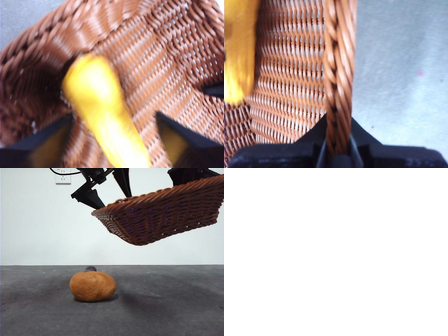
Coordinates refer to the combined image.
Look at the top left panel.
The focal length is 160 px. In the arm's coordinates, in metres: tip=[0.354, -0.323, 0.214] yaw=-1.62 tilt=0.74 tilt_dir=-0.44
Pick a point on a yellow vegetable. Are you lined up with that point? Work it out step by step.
Yellow vegetable: pixel (101, 115)
Going straight down, the gripper lands at: (93, 123)
Offset right in the image ≈ 0.009 m
Offset up in the image ≈ 0.009 m
Image right, in the arm's axes = (cos(yaw), sin(yaw)) = (cos(-1.62), sin(-1.62)) = (-0.049, -0.999)
Image up, in the arm's axes = (-sin(yaw), cos(yaw)) = (0.999, -0.049)
Move = offset right · image right + offset up · image up = 0.009 · (-0.049, -0.999) + 0.009 · (0.999, -0.049) = (0.009, -0.009) m
New position = tip + move = (0.354, -0.323) + (0.009, -0.009) = (0.363, -0.332) m
Distance to move = √(0.009² + (-0.009)²) = 0.013 m
Lined up (within 0.02 m)? 0.013 < 0.02, so yes
